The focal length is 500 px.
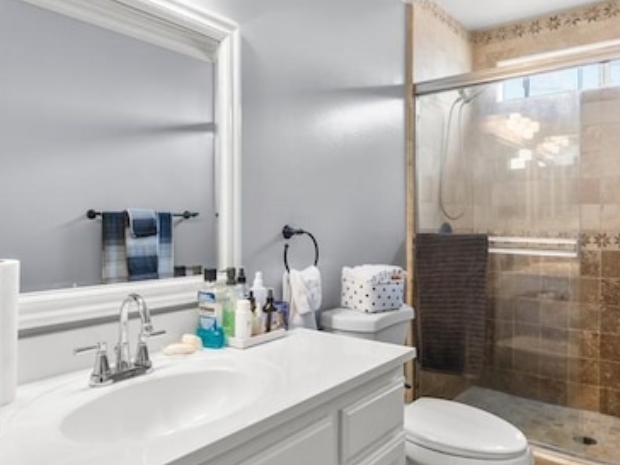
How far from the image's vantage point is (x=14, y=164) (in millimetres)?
1188

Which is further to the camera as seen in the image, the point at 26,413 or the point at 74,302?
the point at 74,302

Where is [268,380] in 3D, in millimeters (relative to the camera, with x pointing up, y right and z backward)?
(-347, -96, -1183)

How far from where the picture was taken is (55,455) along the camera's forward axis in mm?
807

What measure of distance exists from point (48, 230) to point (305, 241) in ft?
3.12

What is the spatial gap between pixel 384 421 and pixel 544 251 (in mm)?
1386

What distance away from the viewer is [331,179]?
6.90 feet

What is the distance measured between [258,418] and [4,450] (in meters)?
0.41

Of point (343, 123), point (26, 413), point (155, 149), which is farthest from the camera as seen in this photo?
point (343, 123)

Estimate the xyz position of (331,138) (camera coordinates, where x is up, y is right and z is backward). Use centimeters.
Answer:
(39, 9, -210)

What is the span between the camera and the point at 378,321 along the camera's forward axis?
6.34 feet

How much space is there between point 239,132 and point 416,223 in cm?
127

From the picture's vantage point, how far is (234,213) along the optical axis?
1650 mm

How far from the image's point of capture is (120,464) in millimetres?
766

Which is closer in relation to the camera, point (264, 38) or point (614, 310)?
point (264, 38)

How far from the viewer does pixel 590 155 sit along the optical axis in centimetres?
291

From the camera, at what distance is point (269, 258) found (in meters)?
1.82

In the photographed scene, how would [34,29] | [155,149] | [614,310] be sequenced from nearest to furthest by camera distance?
[34,29], [155,149], [614,310]

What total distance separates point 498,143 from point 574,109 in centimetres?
35

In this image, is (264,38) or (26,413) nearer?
(26,413)

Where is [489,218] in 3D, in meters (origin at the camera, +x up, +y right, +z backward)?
(0.07, 0.88, -2.42)

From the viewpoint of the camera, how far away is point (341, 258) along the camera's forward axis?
2159mm

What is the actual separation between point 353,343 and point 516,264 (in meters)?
1.23
